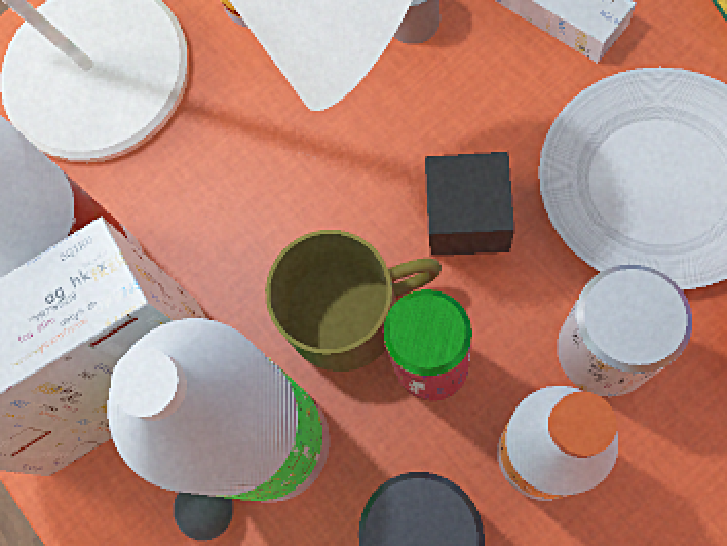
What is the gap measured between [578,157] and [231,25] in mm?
305

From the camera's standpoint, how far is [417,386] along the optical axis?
646mm

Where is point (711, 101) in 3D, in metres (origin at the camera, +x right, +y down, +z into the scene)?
(0.256, -0.127, 0.738)

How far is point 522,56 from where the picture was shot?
2.539ft

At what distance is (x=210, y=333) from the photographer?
0.483 m

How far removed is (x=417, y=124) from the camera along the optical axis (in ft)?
2.518

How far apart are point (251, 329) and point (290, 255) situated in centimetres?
8.8

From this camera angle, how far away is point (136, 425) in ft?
1.466

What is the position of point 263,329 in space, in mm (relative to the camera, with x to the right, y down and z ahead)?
(-76, 43, 737)

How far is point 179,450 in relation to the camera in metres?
0.453

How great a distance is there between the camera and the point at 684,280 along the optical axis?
0.704 meters

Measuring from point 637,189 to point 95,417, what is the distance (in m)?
0.426

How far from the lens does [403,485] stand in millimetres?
593
